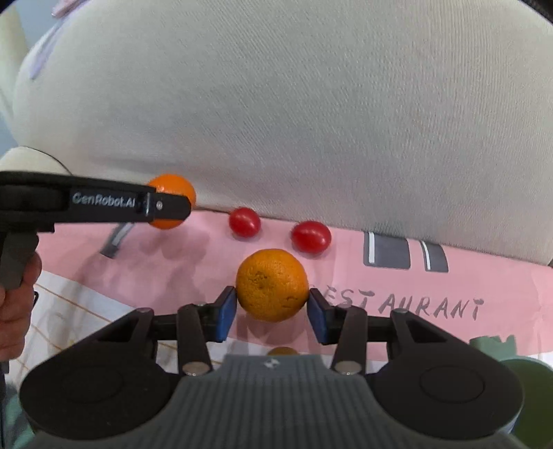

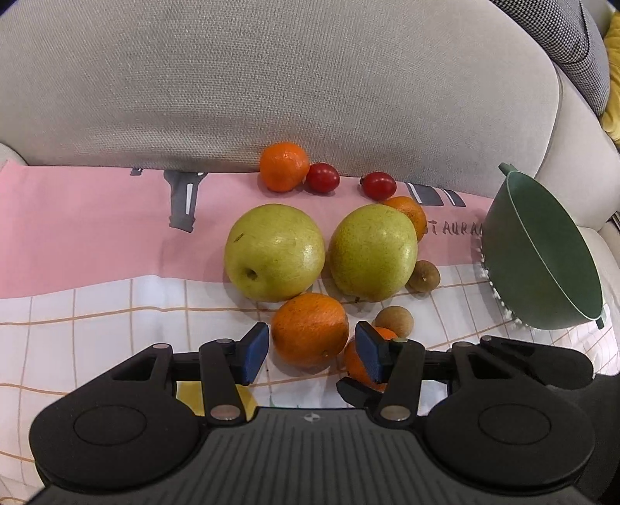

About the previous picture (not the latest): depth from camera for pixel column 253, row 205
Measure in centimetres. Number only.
24.2

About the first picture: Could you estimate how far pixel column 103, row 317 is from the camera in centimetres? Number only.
17.8

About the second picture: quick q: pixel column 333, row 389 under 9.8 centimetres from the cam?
Nope.

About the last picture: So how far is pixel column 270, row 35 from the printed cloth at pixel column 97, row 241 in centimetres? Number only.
20.9

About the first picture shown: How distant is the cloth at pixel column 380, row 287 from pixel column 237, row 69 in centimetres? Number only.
20.7

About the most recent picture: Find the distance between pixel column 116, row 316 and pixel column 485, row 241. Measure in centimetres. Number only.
32.6

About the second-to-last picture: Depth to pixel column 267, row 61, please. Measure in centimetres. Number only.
16.5

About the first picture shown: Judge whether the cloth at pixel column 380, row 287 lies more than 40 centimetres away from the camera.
Nope.

